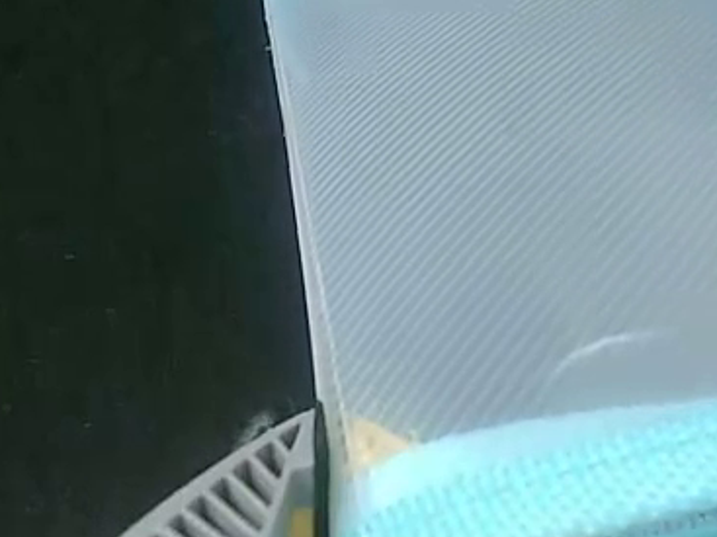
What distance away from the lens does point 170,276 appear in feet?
0.85

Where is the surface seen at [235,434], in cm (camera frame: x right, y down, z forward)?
(-3.5, 4.8, 25.5)

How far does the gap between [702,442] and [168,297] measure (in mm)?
188

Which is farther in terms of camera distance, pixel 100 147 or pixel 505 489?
pixel 100 147

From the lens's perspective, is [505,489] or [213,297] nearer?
[505,489]

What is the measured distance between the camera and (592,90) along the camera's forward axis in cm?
21.3

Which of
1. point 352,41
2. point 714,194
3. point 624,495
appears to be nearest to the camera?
point 624,495

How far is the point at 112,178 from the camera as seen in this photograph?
0.864ft

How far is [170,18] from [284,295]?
3.41 inches

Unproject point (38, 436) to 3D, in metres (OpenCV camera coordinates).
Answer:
(-0.091, 0.048, 0.259)

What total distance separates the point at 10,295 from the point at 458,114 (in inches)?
5.49

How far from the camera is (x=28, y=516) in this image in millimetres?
257

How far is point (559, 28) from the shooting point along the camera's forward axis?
0.754 ft

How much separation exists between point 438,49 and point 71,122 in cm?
10.9

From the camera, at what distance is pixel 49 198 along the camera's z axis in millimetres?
264

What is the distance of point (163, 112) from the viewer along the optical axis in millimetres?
264

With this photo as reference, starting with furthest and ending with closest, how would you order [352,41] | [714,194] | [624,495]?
[352,41], [714,194], [624,495]

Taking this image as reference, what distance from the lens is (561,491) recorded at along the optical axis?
0.10 meters

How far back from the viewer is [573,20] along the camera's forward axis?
9.08 inches

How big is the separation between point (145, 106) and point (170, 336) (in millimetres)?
67

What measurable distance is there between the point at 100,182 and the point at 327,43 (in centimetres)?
7.8

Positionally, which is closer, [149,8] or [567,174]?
[567,174]

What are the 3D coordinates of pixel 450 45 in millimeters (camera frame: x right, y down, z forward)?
(24, -57, 231)
